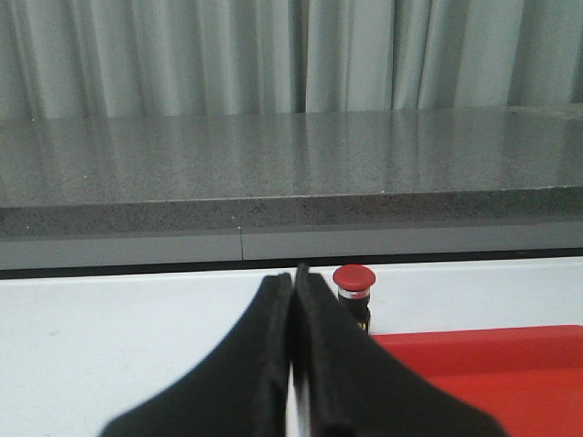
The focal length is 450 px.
Input: Need the closer of the spot at pixel x=341, y=209 and the spot at pixel x=156, y=60 to the camera.
Output: spot at pixel x=341, y=209
Input: Need the closer of the spot at pixel x=371, y=248 and the spot at pixel x=259, y=106 to the camera.
Output: spot at pixel x=371, y=248
Input: Need the closer of the spot at pixel x=263, y=316 and the spot at pixel x=566, y=72 to the camera.
Output: spot at pixel x=263, y=316
Input: How far does the spot at pixel x=37, y=275 lie from the point of view of this shot? [mm] A rough figure will do. Digits only.
Output: 579
Input: If you stretched a string from the spot at pixel x=156, y=60 straight to the spot at pixel x=263, y=316, how long would it be? [mm] A rough figure will do. Digits only.
Output: 1060
